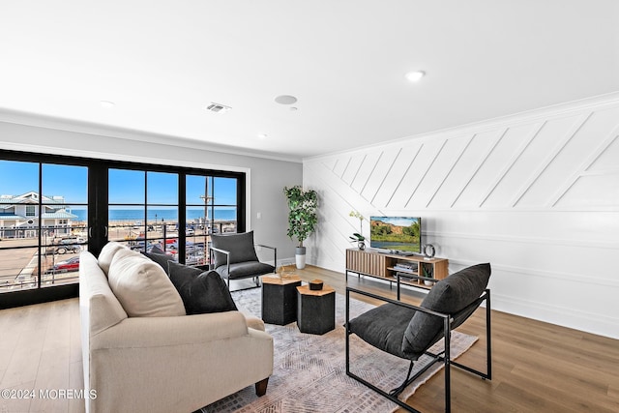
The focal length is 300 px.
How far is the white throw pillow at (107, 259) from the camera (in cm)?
246.2
